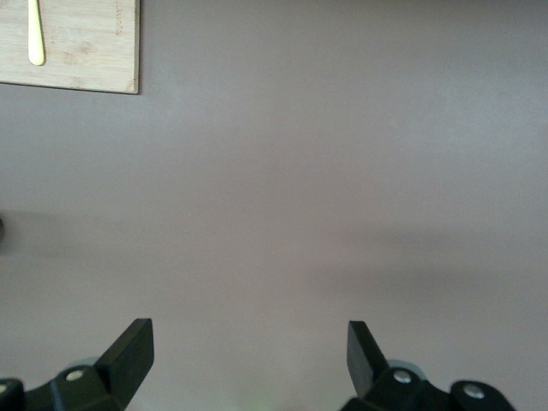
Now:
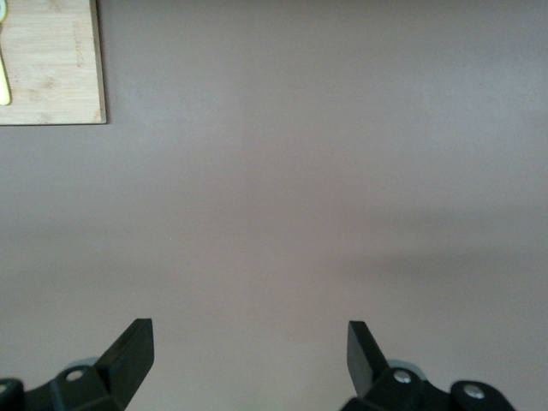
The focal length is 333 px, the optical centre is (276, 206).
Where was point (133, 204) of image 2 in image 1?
[155, 176]
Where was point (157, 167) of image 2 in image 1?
[184, 142]
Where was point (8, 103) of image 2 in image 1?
[41, 63]
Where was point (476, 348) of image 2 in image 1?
[470, 343]
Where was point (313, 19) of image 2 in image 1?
[351, 13]
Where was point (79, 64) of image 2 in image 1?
[117, 32]
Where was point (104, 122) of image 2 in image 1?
[135, 92]
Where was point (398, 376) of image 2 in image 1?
on the gripper
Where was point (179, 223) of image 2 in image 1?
[199, 199]
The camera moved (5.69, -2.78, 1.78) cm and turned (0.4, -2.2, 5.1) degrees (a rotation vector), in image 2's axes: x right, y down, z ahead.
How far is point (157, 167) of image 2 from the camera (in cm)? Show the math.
Same point in image 1: (184, 142)
Lens distortion: small
Corrected for the turn = (184, 142) rotated by (-0.4, 2.2, -5.1) degrees = (193, 153)
Disparity in x = 193 - 157 = 36 px
Pixels from centre = 193 - 276 = -83 px
Depth = (focal length * move right - pixels from centre * move ahead) / disparity = (333 * 5.69 - (-83) * 1.78) / 36 = (1894.77 - (-147.74)) / 36 = 2042.51 / 36 = 56.7 cm
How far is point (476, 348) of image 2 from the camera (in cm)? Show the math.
Same point in image 1: (470, 343)
Lens distortion: small
Corrected for the turn = (470, 343) rotated by (-0.4, 2.2, -5.1) degrees = (500, 330)
Disparity in x = 500 - 476 = 24 px
Pixels from centre = 500 - 276 = 224 px
Depth = (focal length * move right - pixels from centre * move ahead) / disparity = (333 * 5.69 - 224 * 1.78) / 24 = (1894.77 - 398.72) / 24 = 1496.05 / 24 = 62.3 cm
